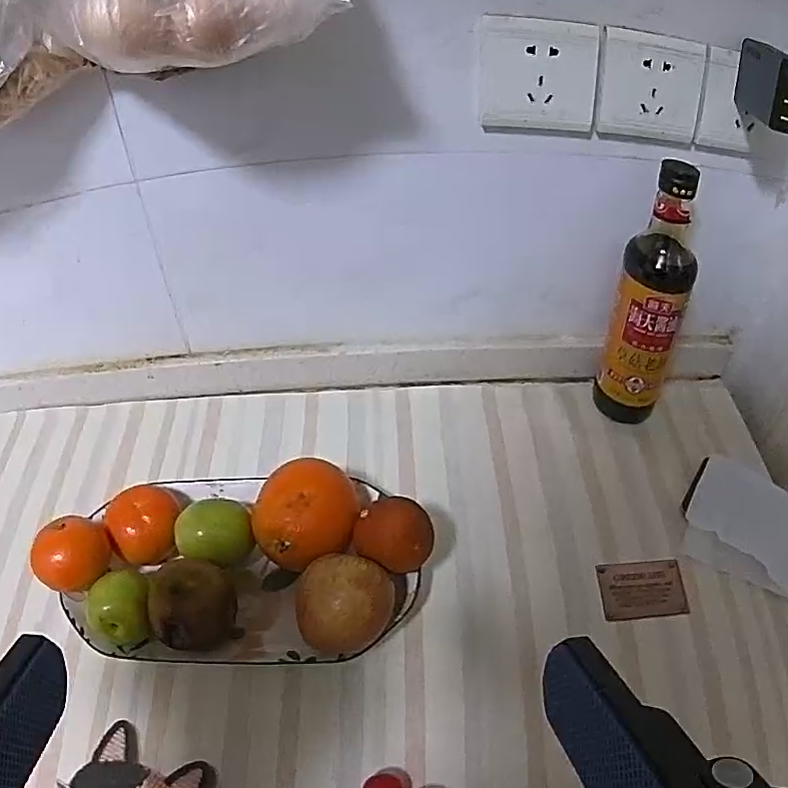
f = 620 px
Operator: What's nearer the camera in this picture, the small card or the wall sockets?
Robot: The wall sockets
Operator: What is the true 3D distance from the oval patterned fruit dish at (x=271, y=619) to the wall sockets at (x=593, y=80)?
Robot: 46.1 cm
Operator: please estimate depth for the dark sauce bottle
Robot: 42.4 cm
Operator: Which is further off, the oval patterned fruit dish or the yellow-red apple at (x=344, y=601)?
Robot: The oval patterned fruit dish
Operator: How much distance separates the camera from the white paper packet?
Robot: 40.5 cm
